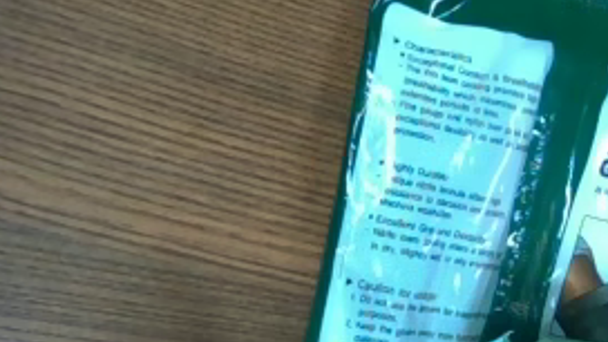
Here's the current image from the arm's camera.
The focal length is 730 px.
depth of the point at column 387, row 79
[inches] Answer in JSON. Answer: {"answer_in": 7.7}
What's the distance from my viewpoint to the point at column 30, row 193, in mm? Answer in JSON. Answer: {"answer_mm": 194}
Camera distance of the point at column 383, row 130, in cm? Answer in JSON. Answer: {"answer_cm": 19.6}
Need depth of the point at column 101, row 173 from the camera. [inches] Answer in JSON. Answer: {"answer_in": 7.8}
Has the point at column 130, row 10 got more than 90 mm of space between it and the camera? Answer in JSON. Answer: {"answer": true}
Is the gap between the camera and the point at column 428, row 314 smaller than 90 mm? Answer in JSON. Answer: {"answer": false}
